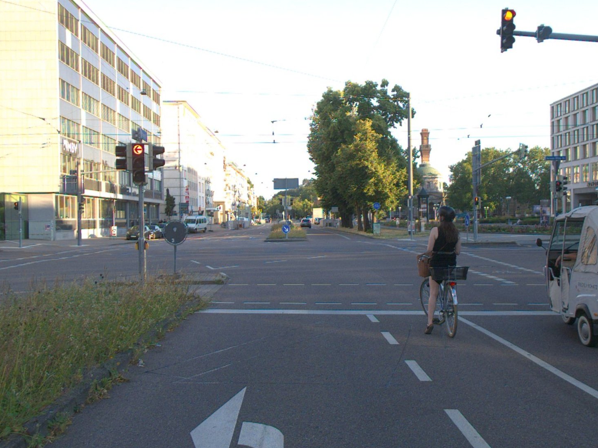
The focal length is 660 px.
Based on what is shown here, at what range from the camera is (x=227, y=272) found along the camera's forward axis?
20248 mm

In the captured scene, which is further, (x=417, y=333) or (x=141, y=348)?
(x=417, y=333)

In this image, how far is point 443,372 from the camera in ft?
22.5

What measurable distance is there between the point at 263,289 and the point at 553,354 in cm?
850

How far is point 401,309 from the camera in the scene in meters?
11.9

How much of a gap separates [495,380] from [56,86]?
59429 millimetres

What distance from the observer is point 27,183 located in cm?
5943

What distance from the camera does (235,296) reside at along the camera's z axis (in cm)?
1398

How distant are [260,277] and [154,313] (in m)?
9.66

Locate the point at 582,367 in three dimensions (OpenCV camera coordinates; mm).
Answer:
(3071, 1487, 7161)

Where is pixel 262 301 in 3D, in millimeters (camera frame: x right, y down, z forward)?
(-721, 1464, 13181)

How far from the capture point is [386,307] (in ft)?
40.2

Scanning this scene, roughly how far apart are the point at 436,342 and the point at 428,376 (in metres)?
1.92

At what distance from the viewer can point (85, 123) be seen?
222 feet

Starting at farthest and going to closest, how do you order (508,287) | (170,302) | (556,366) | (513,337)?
(508,287) > (170,302) > (513,337) > (556,366)

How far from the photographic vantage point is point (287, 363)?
23.8ft

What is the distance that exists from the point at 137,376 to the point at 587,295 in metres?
5.69

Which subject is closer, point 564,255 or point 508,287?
point 564,255

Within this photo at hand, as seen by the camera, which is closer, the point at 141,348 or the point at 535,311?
the point at 141,348

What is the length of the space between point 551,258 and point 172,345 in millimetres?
5737

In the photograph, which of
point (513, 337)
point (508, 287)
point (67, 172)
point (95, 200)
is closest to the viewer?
point (513, 337)

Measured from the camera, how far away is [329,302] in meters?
13.2

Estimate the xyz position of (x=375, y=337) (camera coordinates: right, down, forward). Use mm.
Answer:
(1031, 1467, 8958)
